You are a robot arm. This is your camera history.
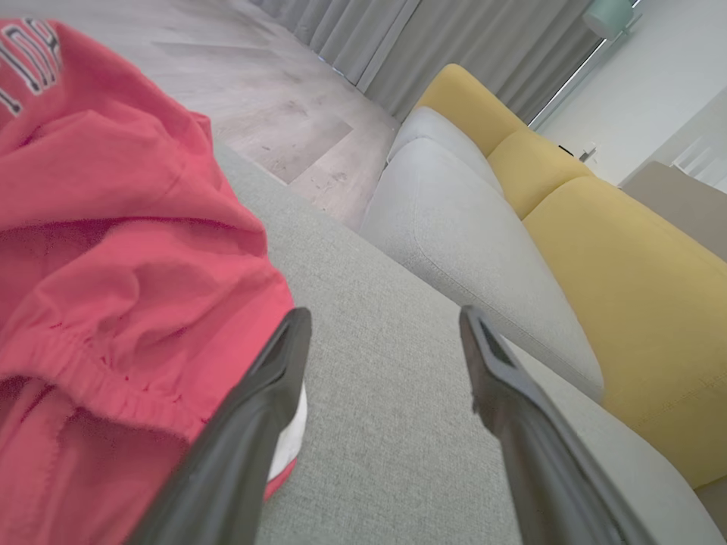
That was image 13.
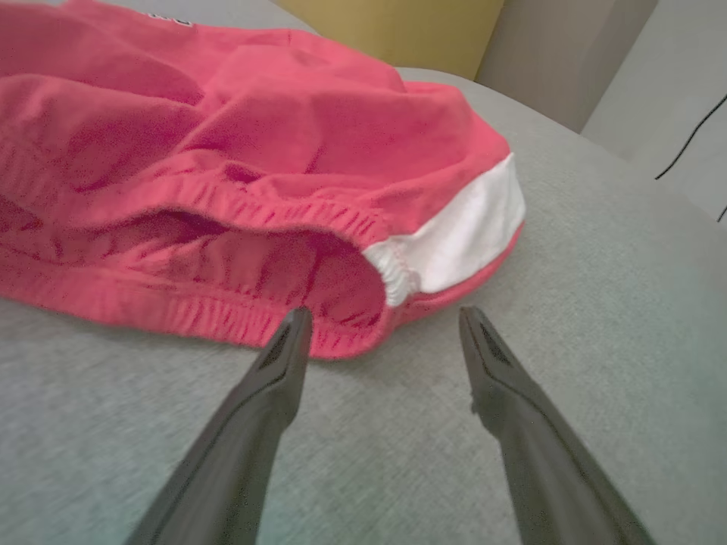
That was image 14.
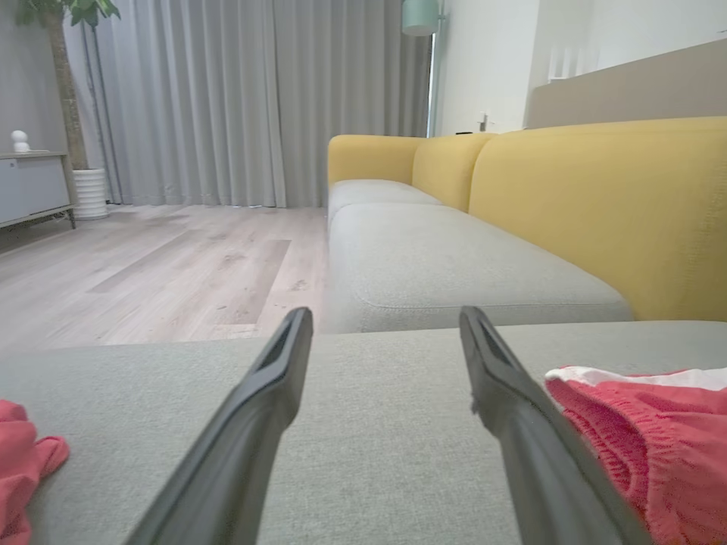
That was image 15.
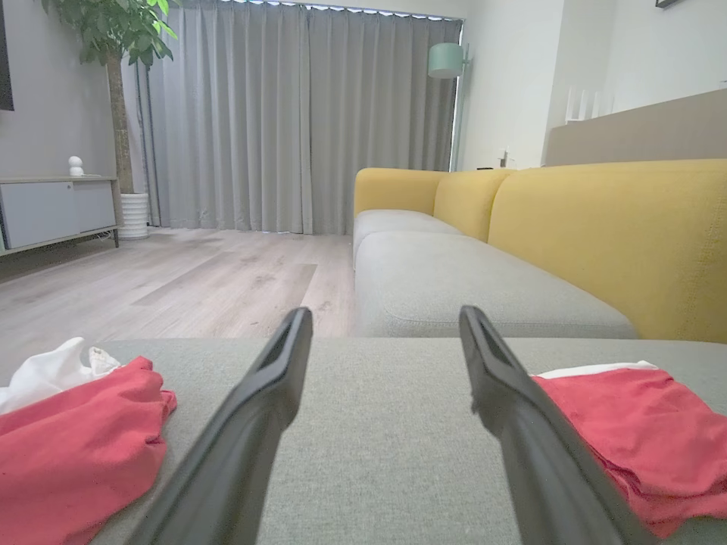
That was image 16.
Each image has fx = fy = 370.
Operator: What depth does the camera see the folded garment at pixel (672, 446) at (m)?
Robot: 0.234
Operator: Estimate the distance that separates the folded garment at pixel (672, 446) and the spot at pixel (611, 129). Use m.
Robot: 1.531
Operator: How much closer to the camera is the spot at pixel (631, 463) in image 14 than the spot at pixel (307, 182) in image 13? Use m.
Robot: 1.224
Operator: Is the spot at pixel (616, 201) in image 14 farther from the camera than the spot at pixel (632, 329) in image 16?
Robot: No.
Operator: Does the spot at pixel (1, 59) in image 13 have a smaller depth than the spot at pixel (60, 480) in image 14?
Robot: No.
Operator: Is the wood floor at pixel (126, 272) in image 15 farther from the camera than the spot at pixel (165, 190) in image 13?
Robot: Yes.
